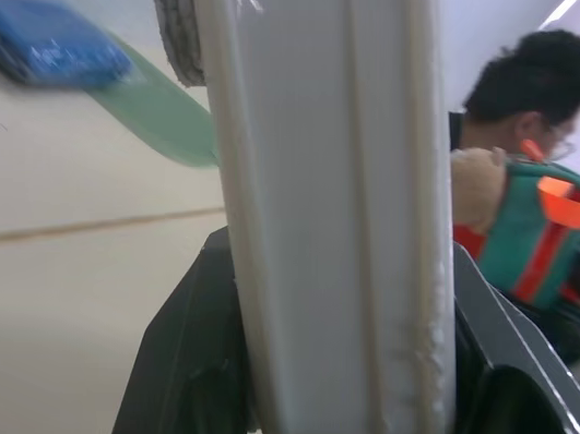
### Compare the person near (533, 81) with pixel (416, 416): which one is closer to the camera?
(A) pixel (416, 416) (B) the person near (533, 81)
(A) pixel (416, 416)

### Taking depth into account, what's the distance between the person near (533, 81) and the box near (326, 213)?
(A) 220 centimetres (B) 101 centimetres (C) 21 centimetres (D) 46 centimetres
(B) 101 centimetres

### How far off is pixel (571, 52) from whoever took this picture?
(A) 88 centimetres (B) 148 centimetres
(A) 88 centimetres

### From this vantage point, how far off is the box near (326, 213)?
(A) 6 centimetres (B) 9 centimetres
(A) 6 centimetres

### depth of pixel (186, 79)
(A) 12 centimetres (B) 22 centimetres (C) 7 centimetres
(C) 7 centimetres

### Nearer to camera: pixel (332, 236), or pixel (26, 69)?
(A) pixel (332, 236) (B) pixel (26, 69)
(A) pixel (332, 236)

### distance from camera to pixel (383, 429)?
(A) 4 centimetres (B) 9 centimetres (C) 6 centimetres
(C) 6 centimetres

